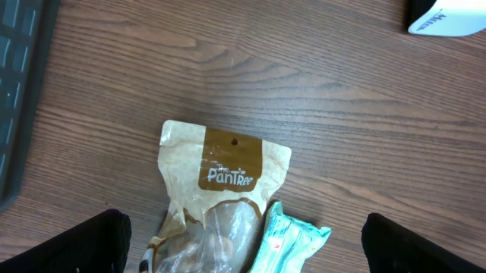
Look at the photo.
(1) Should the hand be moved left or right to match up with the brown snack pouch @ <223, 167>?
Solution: left
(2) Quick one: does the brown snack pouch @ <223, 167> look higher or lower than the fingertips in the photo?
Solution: higher
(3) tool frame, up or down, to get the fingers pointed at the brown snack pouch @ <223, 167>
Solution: down
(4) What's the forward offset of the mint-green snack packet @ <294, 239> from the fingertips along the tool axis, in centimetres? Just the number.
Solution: 12.6
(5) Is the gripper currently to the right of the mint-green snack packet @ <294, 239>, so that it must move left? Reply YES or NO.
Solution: NO
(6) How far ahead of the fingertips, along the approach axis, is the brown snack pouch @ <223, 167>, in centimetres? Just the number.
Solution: 14.3
